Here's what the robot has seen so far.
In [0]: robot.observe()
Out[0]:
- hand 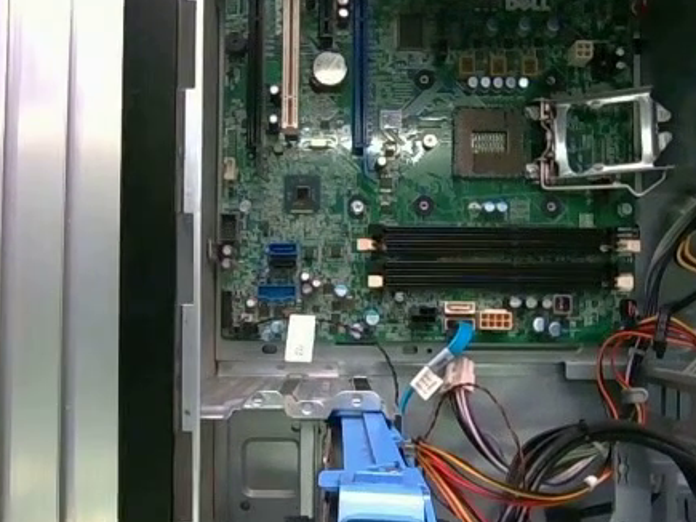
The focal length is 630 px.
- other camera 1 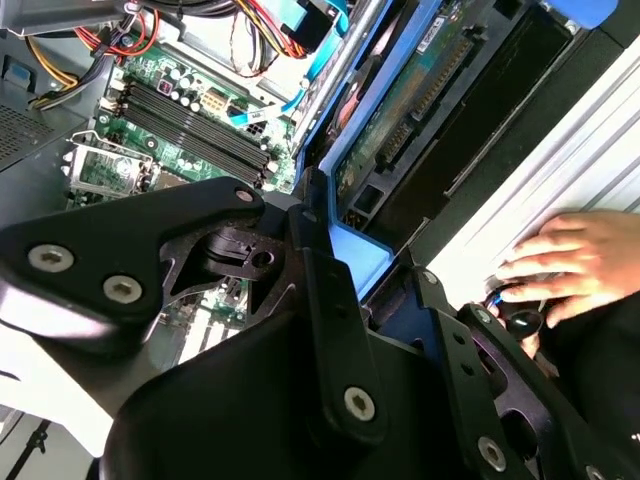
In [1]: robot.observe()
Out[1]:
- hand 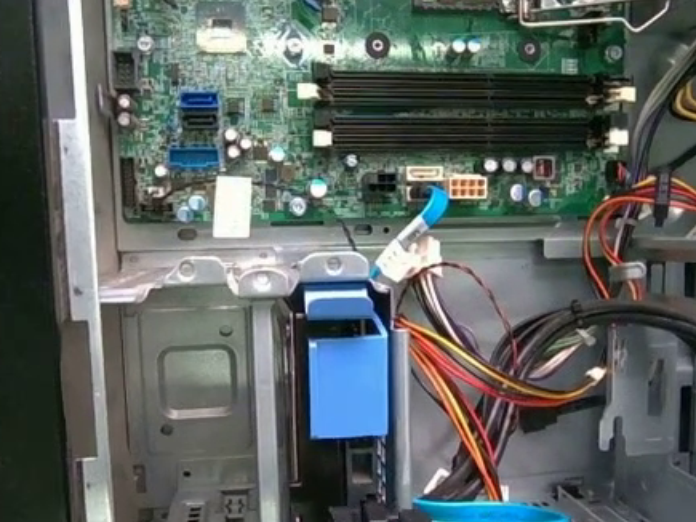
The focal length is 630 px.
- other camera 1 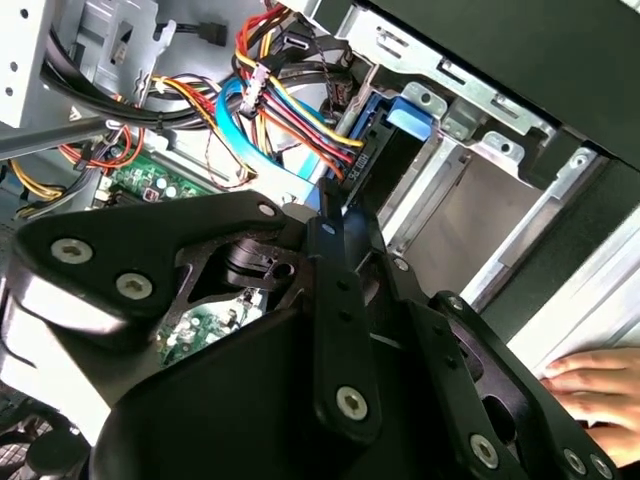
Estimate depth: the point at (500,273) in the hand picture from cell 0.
365 mm
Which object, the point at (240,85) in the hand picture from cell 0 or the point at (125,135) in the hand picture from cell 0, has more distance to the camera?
the point at (240,85) in the hand picture from cell 0
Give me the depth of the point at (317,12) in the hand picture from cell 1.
292 mm
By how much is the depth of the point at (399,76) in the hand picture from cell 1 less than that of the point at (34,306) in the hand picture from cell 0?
89 mm
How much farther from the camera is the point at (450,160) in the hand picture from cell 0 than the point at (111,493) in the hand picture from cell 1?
231 mm
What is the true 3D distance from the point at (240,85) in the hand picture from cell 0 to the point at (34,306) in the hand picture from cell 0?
185 mm
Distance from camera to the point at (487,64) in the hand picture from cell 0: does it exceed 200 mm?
yes
